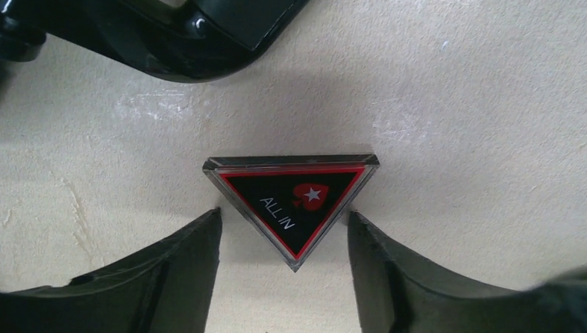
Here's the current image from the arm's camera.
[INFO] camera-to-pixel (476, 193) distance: 0.141 m.
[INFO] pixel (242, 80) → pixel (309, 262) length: 0.099 m.
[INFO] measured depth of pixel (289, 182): 0.131 m.
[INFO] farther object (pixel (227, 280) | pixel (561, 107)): Pixel (227, 280).
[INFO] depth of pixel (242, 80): 0.117 m.
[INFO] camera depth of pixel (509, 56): 0.110 m.
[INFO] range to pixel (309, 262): 0.167 m.
